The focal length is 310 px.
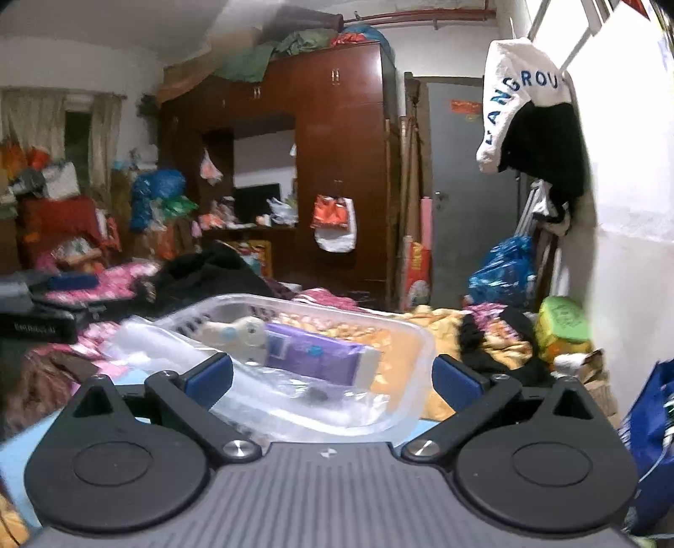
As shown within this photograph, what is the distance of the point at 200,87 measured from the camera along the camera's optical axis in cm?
266.8

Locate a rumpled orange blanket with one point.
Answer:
(426, 401)

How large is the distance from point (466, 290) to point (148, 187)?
3.29 metres

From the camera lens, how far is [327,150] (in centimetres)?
240.9

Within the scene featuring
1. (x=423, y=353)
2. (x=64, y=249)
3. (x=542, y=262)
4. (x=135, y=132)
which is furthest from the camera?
(x=135, y=132)

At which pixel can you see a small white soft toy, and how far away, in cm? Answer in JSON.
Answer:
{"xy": [242, 332], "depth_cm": 27.6}

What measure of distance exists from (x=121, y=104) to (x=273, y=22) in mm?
2114

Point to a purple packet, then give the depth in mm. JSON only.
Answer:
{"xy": [313, 355], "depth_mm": 302}

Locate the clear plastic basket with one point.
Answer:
[418, 337]

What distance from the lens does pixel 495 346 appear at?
97.4cm

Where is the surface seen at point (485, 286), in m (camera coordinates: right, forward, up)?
(0.712, 1.367, -0.015)

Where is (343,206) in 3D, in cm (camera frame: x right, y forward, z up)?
(7.4, 243.4, 61.0)

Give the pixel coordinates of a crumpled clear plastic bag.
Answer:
[295, 396]

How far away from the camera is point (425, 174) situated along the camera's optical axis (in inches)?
99.92

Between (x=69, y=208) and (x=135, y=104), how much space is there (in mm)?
1735

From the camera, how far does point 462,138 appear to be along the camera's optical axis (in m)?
2.26

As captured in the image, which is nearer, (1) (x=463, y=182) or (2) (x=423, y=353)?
(2) (x=423, y=353)

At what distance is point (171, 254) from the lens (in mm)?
2804

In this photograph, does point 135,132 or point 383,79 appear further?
point 135,132

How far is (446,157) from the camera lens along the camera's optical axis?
2.35 meters

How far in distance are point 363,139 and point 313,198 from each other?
650 mm

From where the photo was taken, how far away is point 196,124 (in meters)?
2.80
